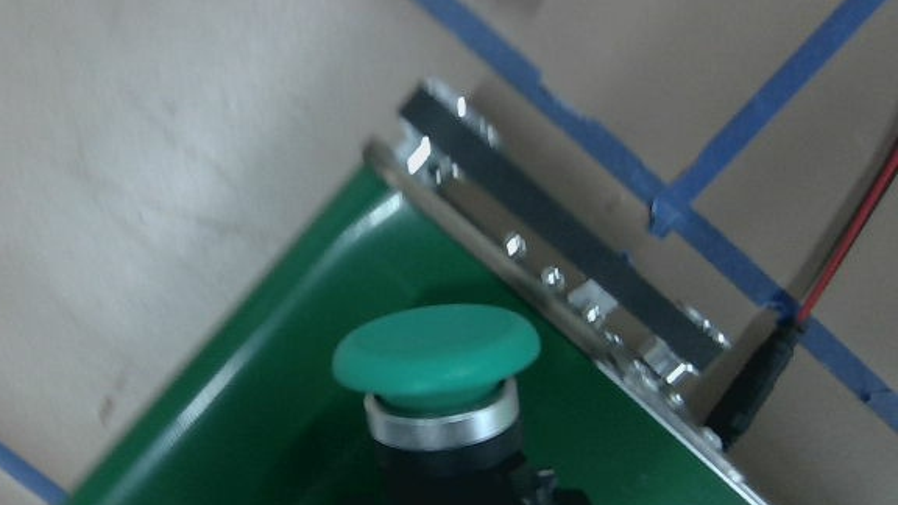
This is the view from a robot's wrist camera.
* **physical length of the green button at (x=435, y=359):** 0.042 meters
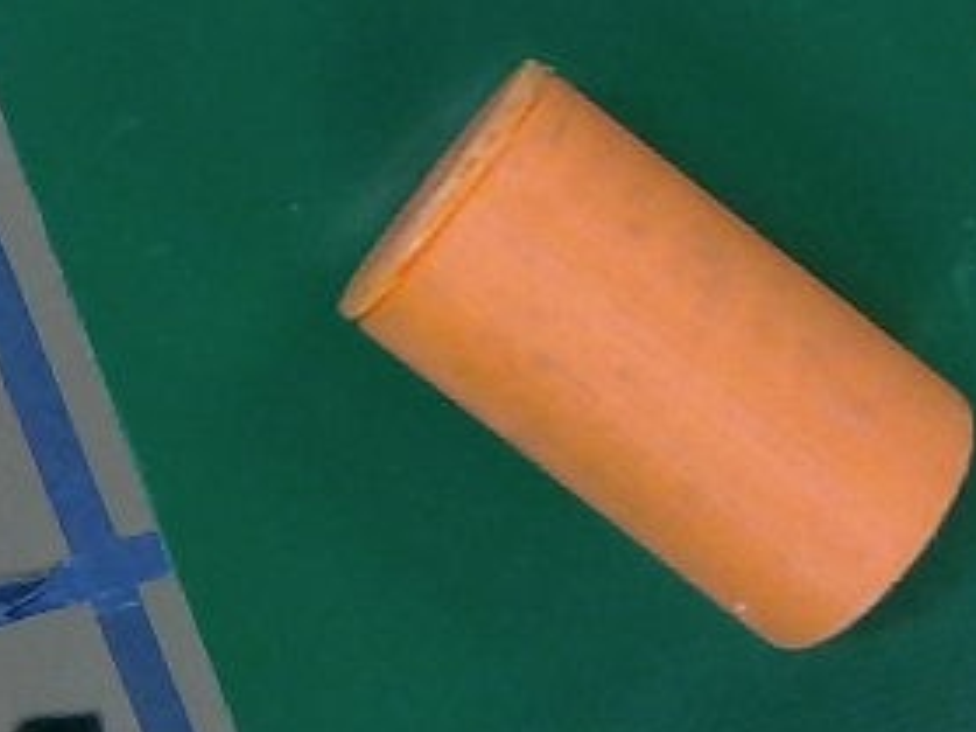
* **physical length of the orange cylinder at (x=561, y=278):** 0.084 meters
